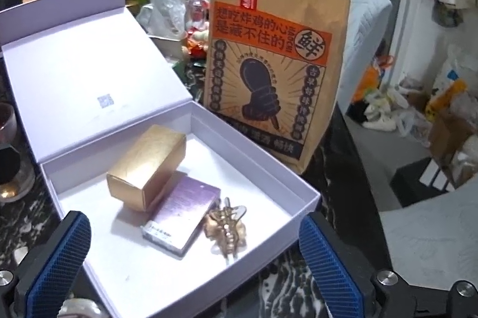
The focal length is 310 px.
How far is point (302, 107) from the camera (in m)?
0.325
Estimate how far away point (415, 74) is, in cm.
166.6
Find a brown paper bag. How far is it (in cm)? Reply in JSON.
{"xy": [276, 36], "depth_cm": 30.3}
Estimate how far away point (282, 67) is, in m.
0.320
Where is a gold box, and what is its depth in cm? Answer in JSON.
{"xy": [139, 177], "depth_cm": 29.4}
